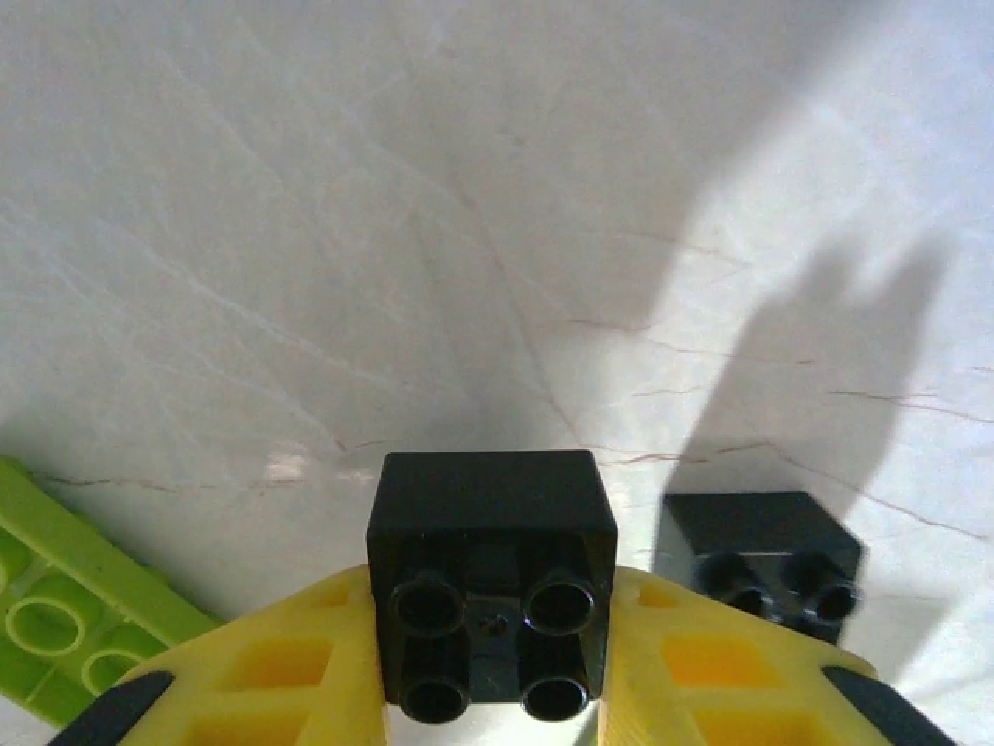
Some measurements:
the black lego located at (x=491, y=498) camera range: 8.5 cm.
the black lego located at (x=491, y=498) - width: 3.2 cm.
